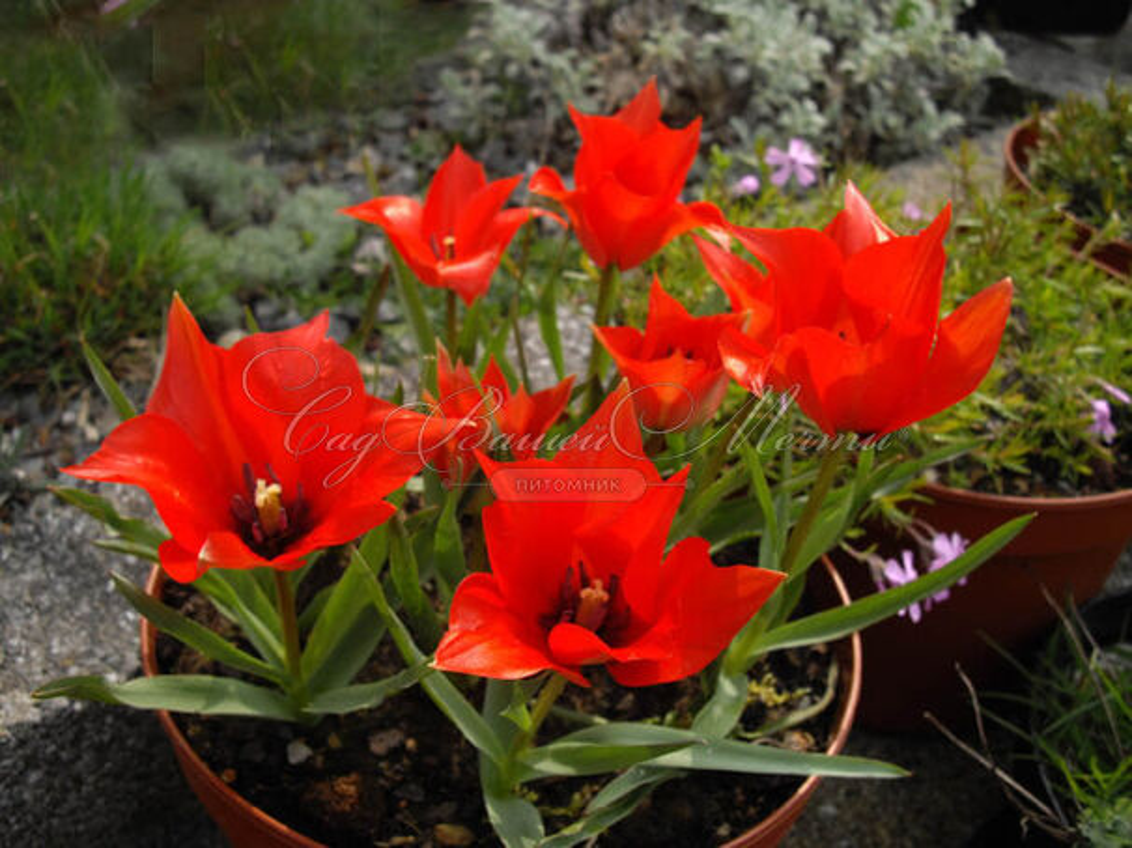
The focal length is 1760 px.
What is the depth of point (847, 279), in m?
0.39
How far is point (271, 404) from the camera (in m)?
0.39
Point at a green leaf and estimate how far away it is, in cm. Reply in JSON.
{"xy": [888, 598], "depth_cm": 45.2}
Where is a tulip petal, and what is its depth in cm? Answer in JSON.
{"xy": [695, 613], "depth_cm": 37.1}
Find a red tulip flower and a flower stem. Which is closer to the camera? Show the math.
Red tulip flower: at (260, 447), depth ≈ 39.4 cm
Flower stem: at (594, 344), depth ≈ 50.6 cm
Compare the depths: 39.4 < 50.6
Closer to the camera: red tulip flower
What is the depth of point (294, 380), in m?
0.39
